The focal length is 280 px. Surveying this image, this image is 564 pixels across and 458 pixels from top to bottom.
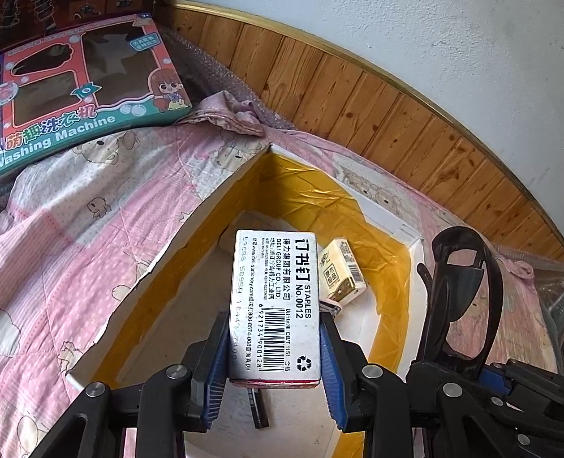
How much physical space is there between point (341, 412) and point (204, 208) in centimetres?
19.8

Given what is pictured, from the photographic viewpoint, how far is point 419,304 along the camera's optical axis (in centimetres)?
24.5

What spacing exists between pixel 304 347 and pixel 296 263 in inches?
1.46

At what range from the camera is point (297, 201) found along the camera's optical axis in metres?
0.353

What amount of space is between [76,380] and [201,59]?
0.632m

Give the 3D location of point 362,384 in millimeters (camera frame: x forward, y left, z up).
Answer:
(73, -25, -47)

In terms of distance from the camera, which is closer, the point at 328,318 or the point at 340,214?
the point at 328,318

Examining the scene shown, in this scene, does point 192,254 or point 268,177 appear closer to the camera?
point 192,254

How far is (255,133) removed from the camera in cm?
53.4

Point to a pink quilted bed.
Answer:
(27, 258)

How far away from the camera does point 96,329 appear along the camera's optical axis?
8.59 inches

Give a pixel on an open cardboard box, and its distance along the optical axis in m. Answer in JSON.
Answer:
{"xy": [393, 231], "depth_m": 0.330}

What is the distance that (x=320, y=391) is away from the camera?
0.263m

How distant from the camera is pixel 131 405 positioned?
0.061m

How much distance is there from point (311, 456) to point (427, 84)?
26.86 inches

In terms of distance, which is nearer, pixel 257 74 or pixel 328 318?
pixel 328 318

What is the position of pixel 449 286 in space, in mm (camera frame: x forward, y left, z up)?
(113, -80, -26)

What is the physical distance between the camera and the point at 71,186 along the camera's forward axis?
27.9 centimetres

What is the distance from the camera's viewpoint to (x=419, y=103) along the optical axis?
514mm
